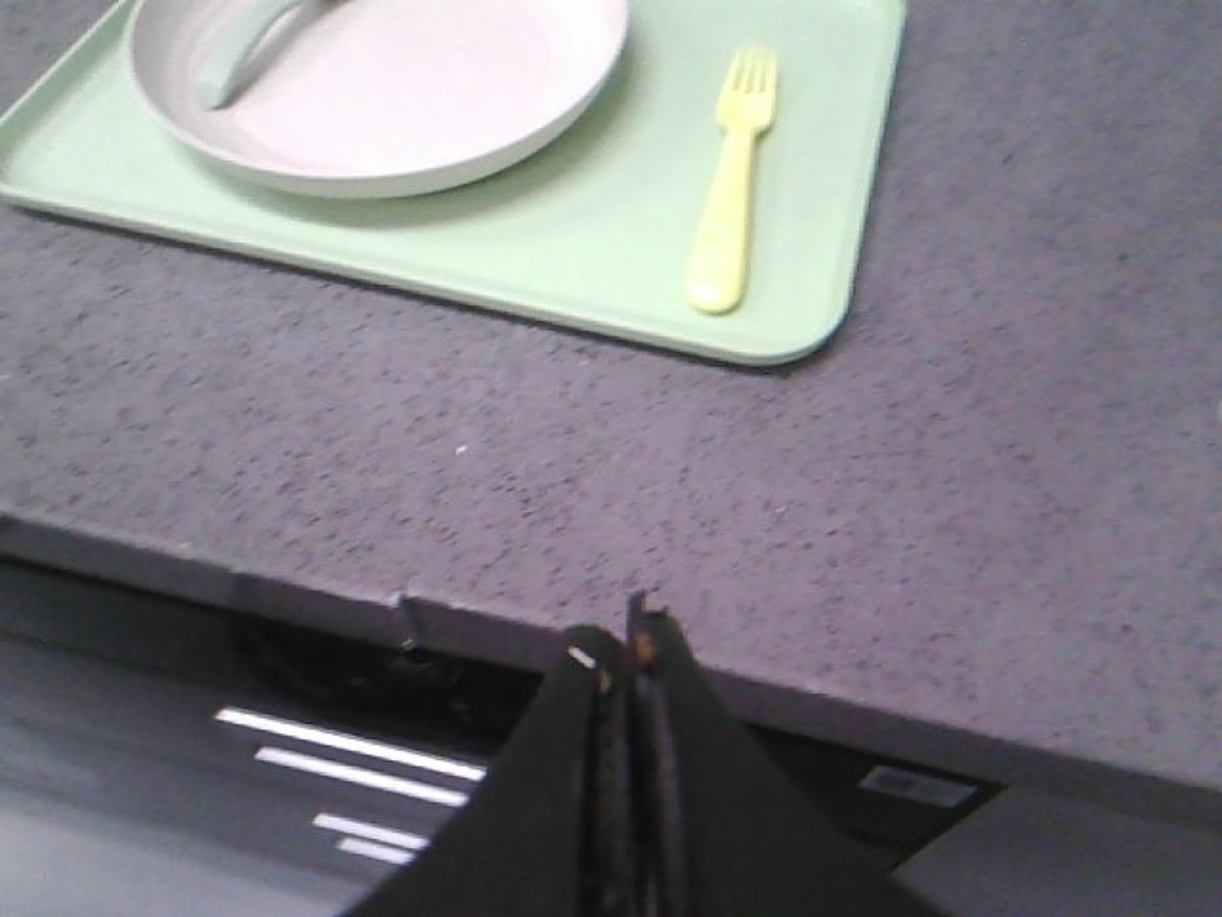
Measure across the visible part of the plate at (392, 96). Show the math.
Actual size ≈ 19.0 cm
Opposite edges: (146, 99), (590, 99)
Apparent size = 590 - 146 = 444 px
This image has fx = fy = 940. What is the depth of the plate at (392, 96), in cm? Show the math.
Distance from the camera = focal length * actual size / apparent size = 940 * 19.0 / 444 = 40.2 cm
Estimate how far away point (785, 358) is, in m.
0.35
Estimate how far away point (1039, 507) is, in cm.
32.9
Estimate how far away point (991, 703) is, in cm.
29.0
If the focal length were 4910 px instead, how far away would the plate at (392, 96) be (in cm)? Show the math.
Distance from the camera = focal length * actual size / apparent size = 4910 * 19.0 / 444 = 210.1 cm
